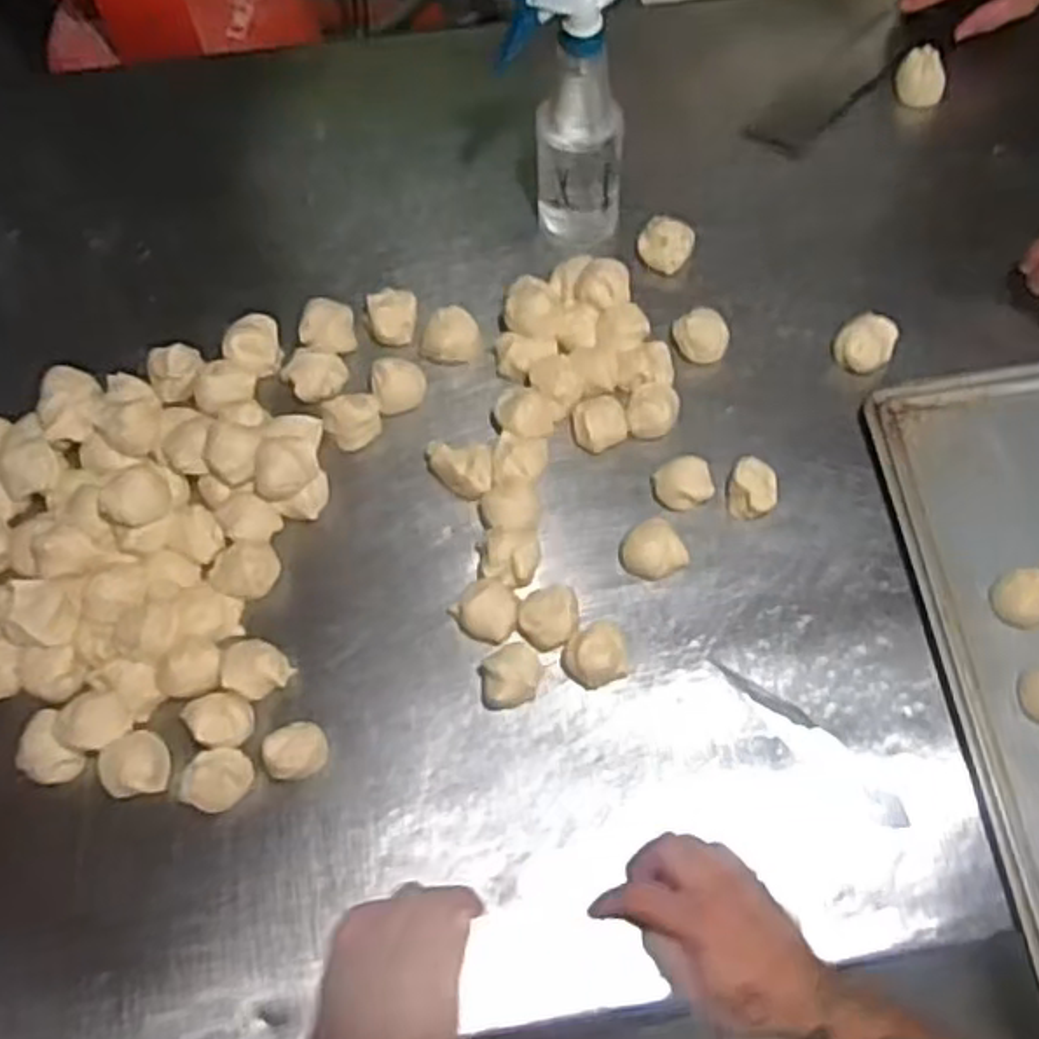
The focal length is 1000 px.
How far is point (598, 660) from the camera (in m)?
0.706
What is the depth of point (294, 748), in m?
0.672
